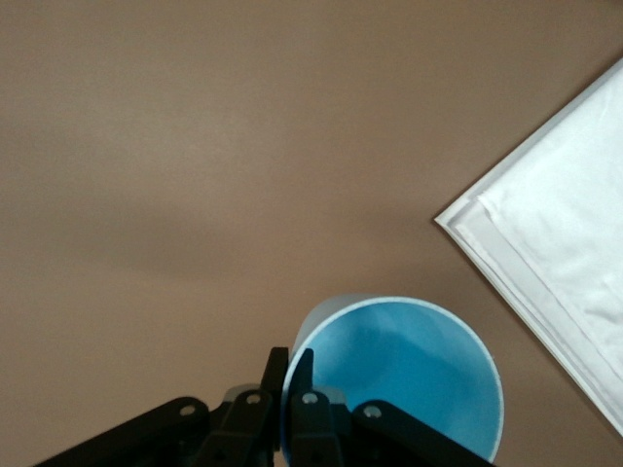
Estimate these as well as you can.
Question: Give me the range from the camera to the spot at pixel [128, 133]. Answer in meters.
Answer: 0.371 m

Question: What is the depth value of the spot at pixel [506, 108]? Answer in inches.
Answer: 14.8 in

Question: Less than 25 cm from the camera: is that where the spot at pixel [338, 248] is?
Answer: no

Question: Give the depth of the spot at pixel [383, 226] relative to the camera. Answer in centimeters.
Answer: 38.6 cm

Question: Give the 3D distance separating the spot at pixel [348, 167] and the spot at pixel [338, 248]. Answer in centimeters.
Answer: 8.2 cm

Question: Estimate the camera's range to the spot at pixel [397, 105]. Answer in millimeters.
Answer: 373 mm

